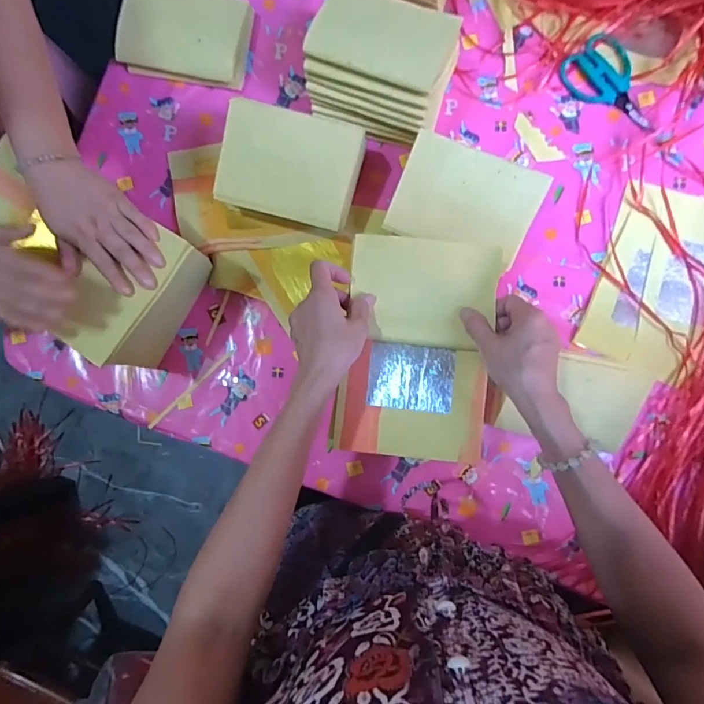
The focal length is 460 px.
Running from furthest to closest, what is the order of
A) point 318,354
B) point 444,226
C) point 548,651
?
point 444,226 > point 318,354 > point 548,651

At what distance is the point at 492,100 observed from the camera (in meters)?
0.649

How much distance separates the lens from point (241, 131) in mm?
563

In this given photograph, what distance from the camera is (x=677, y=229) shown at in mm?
626

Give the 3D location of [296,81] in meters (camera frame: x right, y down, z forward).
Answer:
(-0.078, -0.373, 0.651)

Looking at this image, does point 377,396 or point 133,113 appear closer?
point 377,396

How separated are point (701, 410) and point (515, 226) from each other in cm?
34.3

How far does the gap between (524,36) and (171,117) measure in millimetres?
499

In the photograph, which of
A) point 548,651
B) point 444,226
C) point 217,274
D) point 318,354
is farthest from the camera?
point 217,274

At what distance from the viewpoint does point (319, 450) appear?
615mm

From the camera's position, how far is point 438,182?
548 mm

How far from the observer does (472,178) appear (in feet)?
1.775

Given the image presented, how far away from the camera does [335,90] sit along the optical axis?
1.921ft

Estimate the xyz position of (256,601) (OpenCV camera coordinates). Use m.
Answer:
(-0.075, 0.195, 0.349)

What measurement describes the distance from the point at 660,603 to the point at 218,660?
330 mm

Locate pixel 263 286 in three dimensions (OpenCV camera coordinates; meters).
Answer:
(-0.120, -0.087, 0.621)

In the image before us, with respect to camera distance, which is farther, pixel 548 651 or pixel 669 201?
pixel 669 201

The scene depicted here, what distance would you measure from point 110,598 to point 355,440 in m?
1.244

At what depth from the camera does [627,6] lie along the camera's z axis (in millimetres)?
645

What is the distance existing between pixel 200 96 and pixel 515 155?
442 millimetres

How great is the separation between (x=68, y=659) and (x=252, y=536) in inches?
53.02

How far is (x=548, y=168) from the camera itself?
2.127 feet

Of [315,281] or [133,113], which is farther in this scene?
[133,113]
